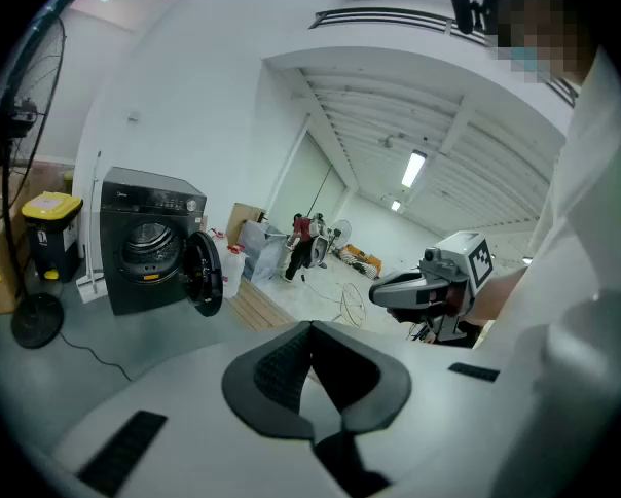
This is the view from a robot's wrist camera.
Determine the additional camera distance of point 255,251 over the door located at 205,276.
(A) 136 centimeters
(B) 97 centimeters
-> (A)
Is it more than 90 centimeters from the camera to point 210,201?
(A) Yes
(B) No
-> (A)
Does the gap between the lens and point 280,149 exceed 380 centimeters?
(A) No
(B) Yes
-> (A)
Depth estimate for point 356,152, please.
(A) 1223 centimeters
(B) 2460 centimeters
(C) 608 centimeters
(D) 302 centimeters
-> (D)
Camera-wise, point 234,220 or point 221,205, which is closer?
(A) point 234,220
(B) point 221,205
-> (B)
I'd like to know the distance between point 356,152 and point 234,220.
(A) 104 centimeters
(B) 287 centimeters
(C) 173 centimeters
(D) 477 centimeters
-> (B)
How far back from the lens is point 439,187?
(A) 131 centimeters
(B) 238 centimeters
-> (B)
